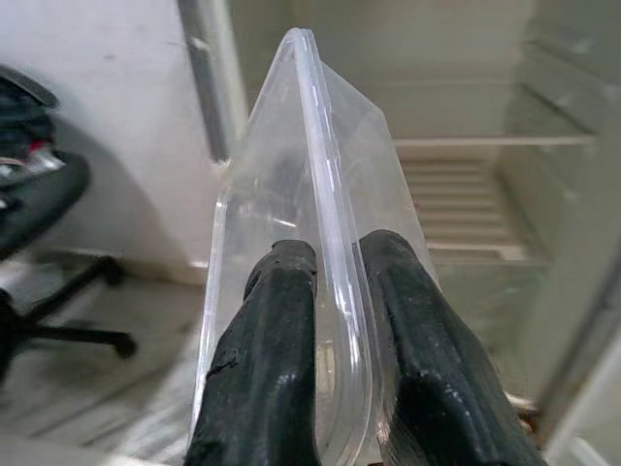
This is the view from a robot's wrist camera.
Q: How far is the point at column 333, row 443 from where the picture was taken in meters?
A: 0.077 m
Q: Is it the case that the point at column 305, row 292 is closer to the camera than the point at column 18, row 439? Answer yes or no.
A: Yes
Q: Which is at a greater distance from the camera, the point at column 16, row 243 or the point at column 68, row 73?
A: The point at column 68, row 73
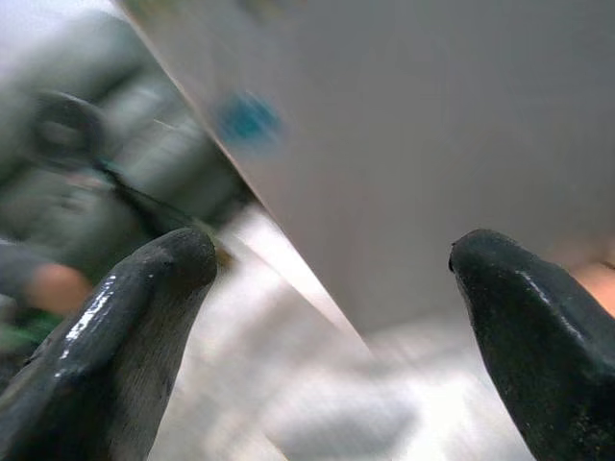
Q: How far is the point at column 571, row 394 from where the picture was taken in meters?
A: 0.061 m
Q: Is it the case that the point at column 110, row 336 is closer to the camera than the point at column 495, row 367? Answer yes or no.
A: Yes
Q: Which is at a greater distance from the camera, the point at column 470, row 304 or the point at column 278, row 128?
A: The point at column 278, row 128
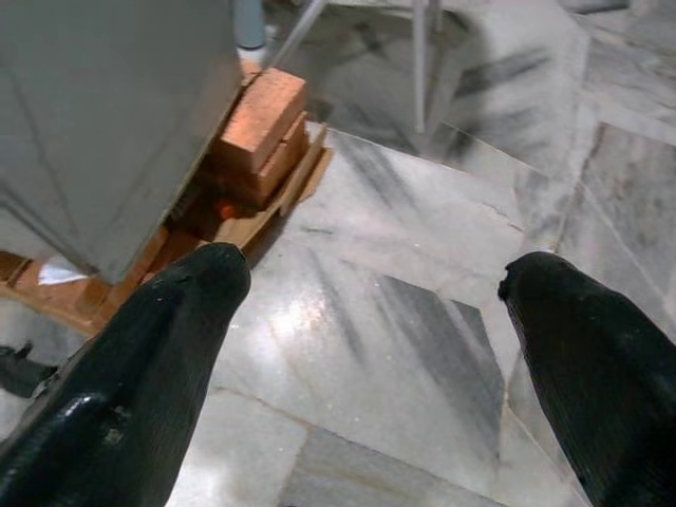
Q: How far is the marble floor seen at column 401, row 349 from where the picture was taken in meters?
A: 0.804 m
Q: Is it the case that the point at column 243, row 476 is closer to the camera than the point at column 656, row 142? Answer yes or no.
A: Yes
Q: Which is at a greater distance from the camera, the point at column 21, row 222 or the point at column 237, row 183?
A: The point at column 237, row 183
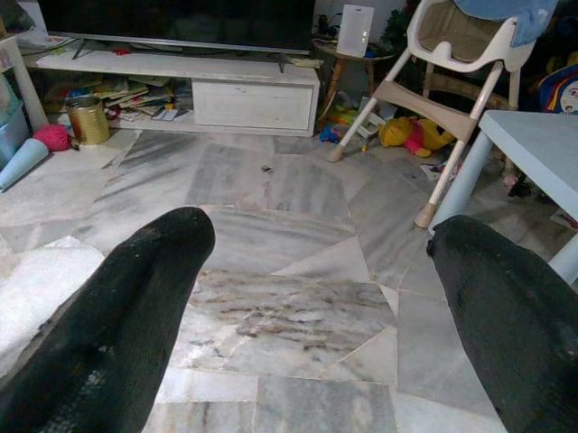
Q: How far is the point at column 275, row 418 from where the picture was taken in meters?
A: 0.778 m
Q: Is it the case that the point at column 31, row 93 is closer to the camera than the point at column 256, row 232? Answer yes or no.
A: No
Q: Which is at a greater distance from the camera, the point at column 167, row 249 or the point at column 19, row 55?
A: The point at column 19, row 55
